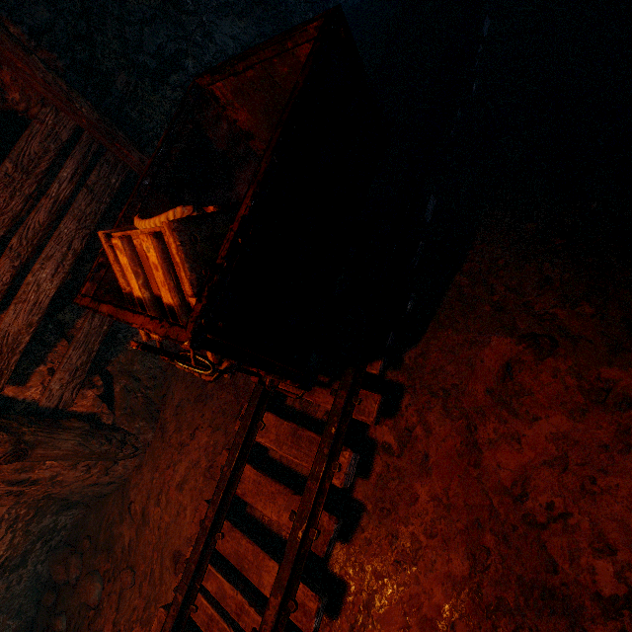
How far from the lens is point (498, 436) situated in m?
1.89

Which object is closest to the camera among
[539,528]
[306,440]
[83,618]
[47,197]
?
[539,528]

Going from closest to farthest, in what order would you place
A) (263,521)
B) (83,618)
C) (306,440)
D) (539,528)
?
1. (539,528)
2. (306,440)
3. (263,521)
4. (83,618)

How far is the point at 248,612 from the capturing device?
2.01m

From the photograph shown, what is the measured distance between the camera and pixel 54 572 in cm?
325

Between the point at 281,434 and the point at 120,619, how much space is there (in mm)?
2261

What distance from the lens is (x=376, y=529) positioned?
2092mm

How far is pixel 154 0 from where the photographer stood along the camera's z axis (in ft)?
11.3

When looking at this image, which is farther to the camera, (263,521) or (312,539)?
(263,521)

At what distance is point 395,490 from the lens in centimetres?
213

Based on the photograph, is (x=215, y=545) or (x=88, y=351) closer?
(x=215, y=545)

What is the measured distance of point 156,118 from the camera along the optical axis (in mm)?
3717

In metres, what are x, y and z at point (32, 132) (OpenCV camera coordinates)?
(-2.27, -1.46, 2.52)

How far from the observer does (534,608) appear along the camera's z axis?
1.60 metres

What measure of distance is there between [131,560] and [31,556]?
1343 mm

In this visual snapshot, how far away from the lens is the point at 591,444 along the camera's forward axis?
65.1 inches

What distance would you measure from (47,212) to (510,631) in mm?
4229

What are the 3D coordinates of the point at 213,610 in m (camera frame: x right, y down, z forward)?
(-0.69, 2.00, 2.14)

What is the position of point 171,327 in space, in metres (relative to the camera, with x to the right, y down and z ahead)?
(-0.48, 0.04, 1.05)

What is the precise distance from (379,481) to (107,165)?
3.59 metres

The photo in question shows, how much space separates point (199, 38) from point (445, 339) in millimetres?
4602

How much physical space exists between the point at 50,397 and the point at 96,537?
1650 mm
